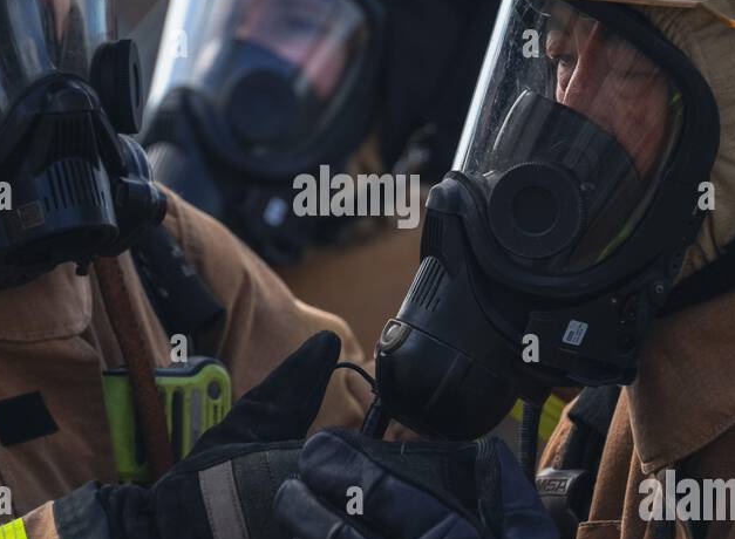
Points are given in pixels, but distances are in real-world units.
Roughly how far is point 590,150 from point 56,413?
0.98m

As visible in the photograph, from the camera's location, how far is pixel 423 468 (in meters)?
2.15

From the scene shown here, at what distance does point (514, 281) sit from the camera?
2277mm

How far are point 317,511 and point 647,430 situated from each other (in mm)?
510

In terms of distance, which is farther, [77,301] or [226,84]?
[226,84]

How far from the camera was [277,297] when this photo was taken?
10.6 ft

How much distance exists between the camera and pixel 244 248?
3.30m

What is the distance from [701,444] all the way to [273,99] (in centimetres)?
222

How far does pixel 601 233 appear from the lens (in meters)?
2.29

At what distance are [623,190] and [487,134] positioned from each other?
223 mm

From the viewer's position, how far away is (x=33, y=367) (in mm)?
2756

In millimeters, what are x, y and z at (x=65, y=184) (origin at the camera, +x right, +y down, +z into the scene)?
(-437, -123, 2594)

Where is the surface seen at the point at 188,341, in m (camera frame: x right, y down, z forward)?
(-0.30, 0.12, 3.03)

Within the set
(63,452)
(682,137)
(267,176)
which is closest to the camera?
(682,137)

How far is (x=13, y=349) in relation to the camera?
271 cm

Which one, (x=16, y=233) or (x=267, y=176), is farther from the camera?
(x=267, y=176)

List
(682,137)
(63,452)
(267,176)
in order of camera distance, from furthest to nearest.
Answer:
(267,176), (63,452), (682,137)

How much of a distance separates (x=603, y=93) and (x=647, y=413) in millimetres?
435

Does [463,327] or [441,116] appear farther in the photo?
[441,116]

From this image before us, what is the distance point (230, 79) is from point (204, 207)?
13.2 inches

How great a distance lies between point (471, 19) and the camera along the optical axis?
4476 millimetres

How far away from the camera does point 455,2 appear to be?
14.7ft

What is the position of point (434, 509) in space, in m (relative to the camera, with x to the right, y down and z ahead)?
(0.08, 0.28, 2.10)
